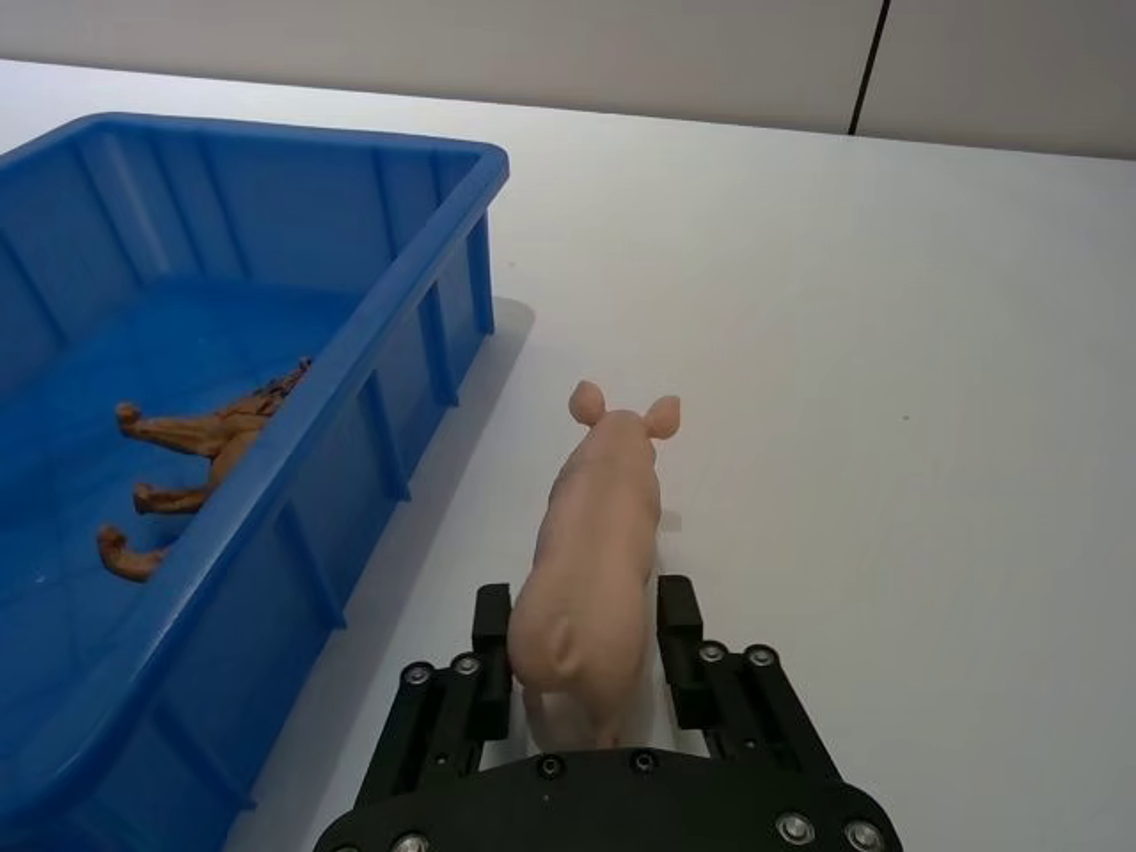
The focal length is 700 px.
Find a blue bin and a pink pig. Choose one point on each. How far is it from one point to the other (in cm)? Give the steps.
Blue bin: pixel (268, 137), depth ≈ 26.6 cm
Pink pig: pixel (597, 568), depth ≈ 15.6 cm
Difference in the image plane ≈ 18.7 cm
Depth difference = 26.6 - 15.6 = 11.0 cm
Straight-line distance = sqrt(difference in the image plane^2 + depth difference^2) = sqrt(18.7^2 + 11.0^2) = 21.7 cm
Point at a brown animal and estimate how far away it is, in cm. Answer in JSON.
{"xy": [220, 433], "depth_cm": 20.5}
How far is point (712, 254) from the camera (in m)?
0.346
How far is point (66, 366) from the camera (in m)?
0.270
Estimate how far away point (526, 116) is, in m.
0.478
